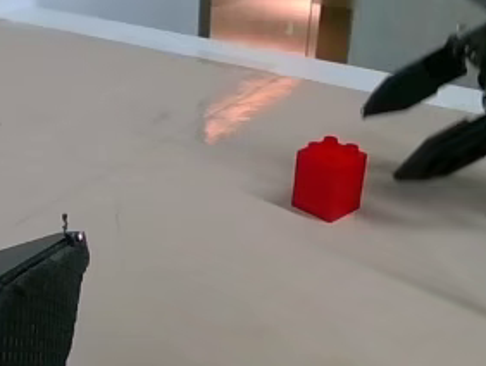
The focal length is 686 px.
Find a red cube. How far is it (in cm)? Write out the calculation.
Position in the image: (329, 178)
Opposite edges: (322, 219), (334, 138)
Span in the image = √((334 − 322)² + (219 − 138)²) = 82 px
Physical span ≈ 4.9 cm
Depth = focal length × physical span / span in the image = 686 × 4.9 / 82 = 41.0 cm
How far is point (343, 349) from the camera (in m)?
0.296
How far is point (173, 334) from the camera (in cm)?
29.8
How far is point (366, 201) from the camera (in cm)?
43.3
